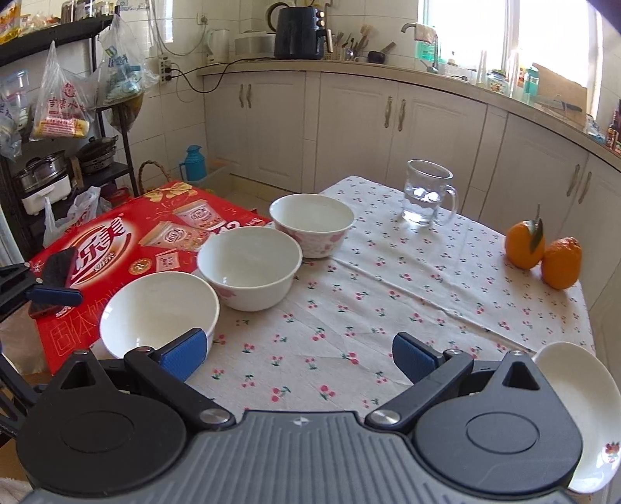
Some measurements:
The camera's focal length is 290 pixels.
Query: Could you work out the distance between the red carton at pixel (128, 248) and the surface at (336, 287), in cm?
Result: 35.3cm
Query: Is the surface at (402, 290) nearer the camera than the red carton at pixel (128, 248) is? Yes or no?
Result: Yes
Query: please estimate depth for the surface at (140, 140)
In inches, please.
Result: 53.6in
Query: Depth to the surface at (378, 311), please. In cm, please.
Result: 31.4cm
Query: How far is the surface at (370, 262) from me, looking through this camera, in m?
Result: 0.383m
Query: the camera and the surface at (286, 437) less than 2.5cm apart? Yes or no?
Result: No
